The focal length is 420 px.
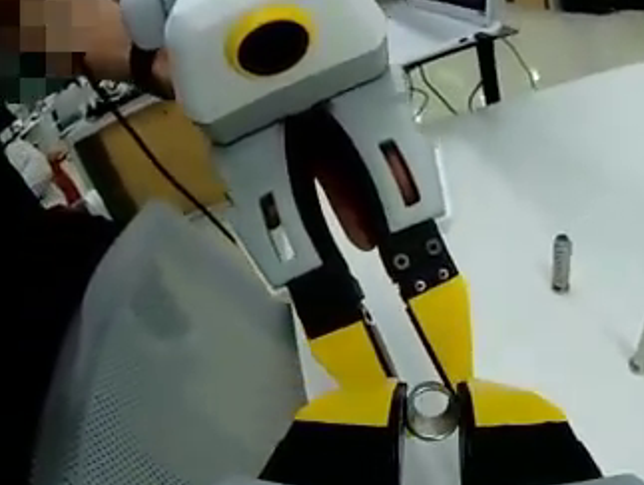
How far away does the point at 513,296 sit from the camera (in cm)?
33.5

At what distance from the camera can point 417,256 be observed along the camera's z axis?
0.14 metres

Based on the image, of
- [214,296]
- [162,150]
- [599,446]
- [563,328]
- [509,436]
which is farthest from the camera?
[162,150]

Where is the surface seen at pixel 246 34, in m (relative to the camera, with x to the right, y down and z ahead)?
(-0.023, -0.056, 0.106)

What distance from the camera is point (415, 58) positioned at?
518mm

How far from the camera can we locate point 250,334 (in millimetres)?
385

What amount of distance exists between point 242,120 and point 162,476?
245mm

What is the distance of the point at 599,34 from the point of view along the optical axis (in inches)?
114.84

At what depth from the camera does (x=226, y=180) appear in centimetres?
15.8

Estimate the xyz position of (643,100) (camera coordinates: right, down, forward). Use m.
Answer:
(0.503, -0.223, 0.502)

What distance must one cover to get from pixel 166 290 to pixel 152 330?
0.04 meters

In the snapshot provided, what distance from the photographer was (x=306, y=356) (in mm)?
368

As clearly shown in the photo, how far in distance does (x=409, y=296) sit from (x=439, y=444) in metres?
0.18

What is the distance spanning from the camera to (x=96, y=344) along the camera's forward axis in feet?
0.84

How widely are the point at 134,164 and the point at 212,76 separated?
2.38 meters

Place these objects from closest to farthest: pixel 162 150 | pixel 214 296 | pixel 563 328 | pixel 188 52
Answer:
1. pixel 188 52
2. pixel 563 328
3. pixel 214 296
4. pixel 162 150

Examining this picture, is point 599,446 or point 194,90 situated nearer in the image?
point 194,90

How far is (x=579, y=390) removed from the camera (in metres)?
0.25

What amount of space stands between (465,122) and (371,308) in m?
0.39

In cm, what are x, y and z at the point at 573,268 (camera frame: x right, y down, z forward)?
(22.2, 2.8, 33.0)

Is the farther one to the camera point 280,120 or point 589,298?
point 589,298

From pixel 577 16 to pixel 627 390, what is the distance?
4894mm

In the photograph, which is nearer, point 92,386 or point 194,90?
point 194,90
